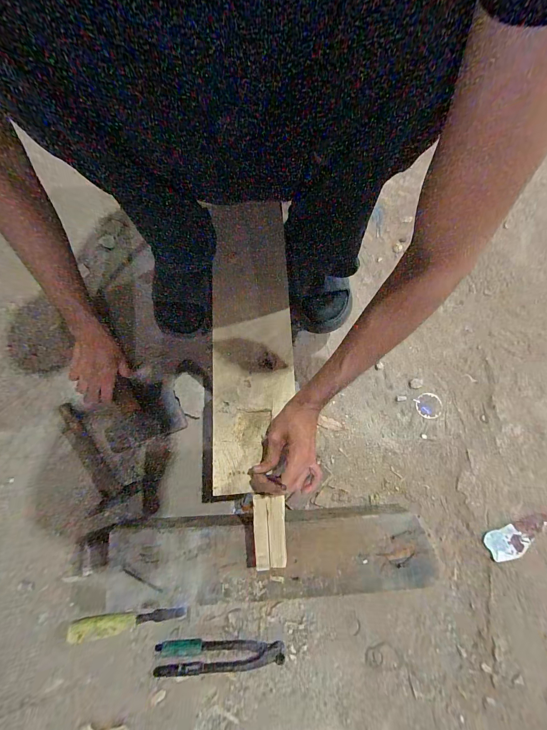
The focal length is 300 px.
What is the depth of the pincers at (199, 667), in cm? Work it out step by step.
Opposite edges: (155, 651), (285, 651)
Physical span ≈ 21.7 cm
Apparent span = 285 − 155 = 130 px
Depth = focal length × physical span ÷ apparent span = 300 × 21.7 ÷ 130 = 50.1 cm
